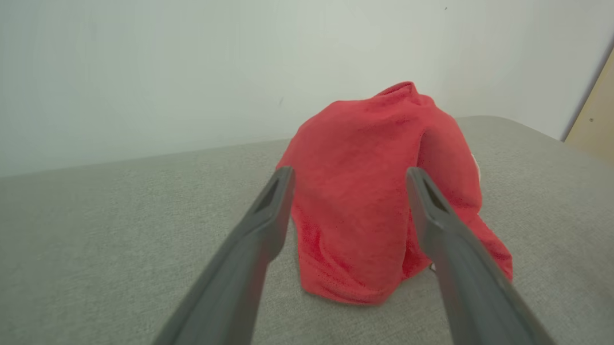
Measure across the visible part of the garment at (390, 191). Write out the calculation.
Real span ≈ 13.9 cm
Endpoints: (371, 97), (408, 278)
Apparent span = √((408 − 371)² + (278 − 97)²) = 185 px
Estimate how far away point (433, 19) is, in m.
0.634
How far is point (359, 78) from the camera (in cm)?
62.0
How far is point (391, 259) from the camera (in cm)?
18.9
